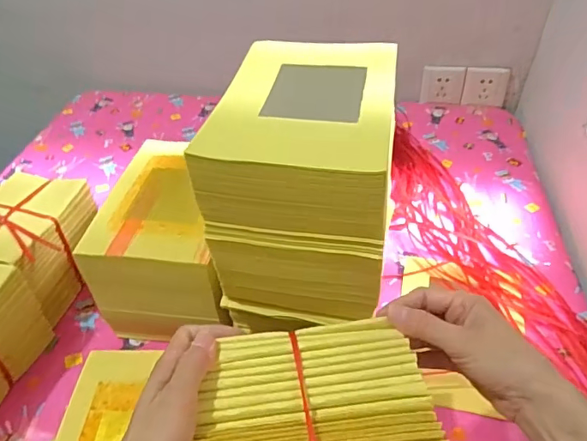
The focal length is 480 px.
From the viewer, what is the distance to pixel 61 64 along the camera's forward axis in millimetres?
1586

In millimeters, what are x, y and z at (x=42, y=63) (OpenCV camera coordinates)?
(-809, -506, 1543)

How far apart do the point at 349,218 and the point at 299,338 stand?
4.16 inches

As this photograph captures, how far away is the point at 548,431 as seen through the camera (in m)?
0.316

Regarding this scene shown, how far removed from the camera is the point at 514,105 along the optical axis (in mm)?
1021

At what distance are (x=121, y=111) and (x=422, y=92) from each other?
653 millimetres

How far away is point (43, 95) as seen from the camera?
157.1cm

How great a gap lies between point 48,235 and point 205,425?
39.9 centimetres

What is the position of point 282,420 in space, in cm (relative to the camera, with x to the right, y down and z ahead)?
(-0.7, 13.2, 31.5)

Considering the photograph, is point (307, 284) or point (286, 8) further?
point (286, 8)

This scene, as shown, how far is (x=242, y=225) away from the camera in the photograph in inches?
16.51

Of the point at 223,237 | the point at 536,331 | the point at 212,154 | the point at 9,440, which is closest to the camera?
the point at 212,154

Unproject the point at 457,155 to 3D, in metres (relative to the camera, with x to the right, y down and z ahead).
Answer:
(0.307, -0.121, 0.898)

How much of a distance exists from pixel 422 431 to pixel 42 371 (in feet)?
1.586

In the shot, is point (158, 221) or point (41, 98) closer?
point (158, 221)

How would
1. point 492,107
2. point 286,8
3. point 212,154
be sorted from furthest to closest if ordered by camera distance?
point 286,8
point 492,107
point 212,154

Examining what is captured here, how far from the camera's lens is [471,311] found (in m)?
0.365

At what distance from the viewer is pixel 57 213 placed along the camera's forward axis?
628mm

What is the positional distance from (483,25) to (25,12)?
52.26 inches

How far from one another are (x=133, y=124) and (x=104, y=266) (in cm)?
55.4

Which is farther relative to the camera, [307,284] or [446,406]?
[446,406]

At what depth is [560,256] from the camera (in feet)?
2.328

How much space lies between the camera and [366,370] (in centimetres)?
34.2
